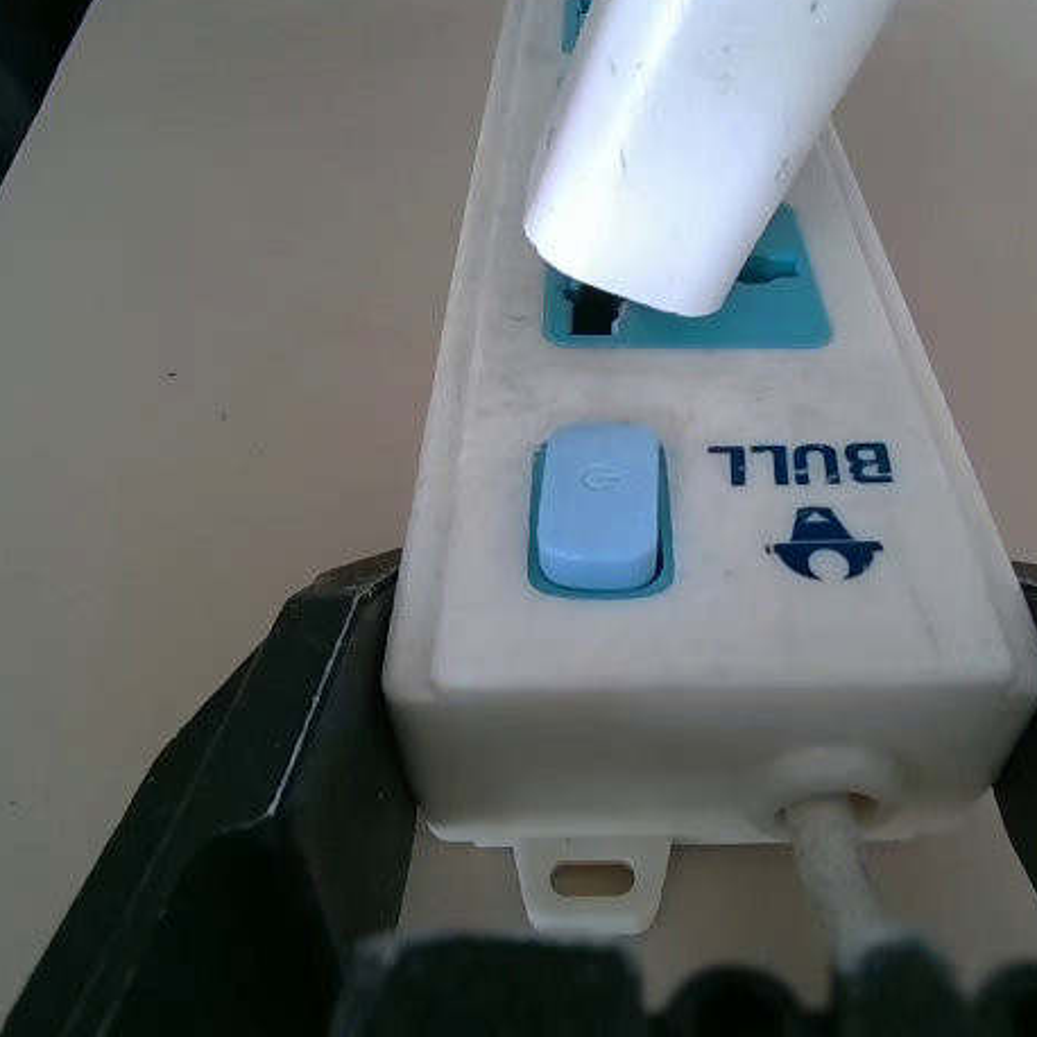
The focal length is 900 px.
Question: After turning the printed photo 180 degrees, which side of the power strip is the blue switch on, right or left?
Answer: Right.

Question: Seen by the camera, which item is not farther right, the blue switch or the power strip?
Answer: The blue switch.

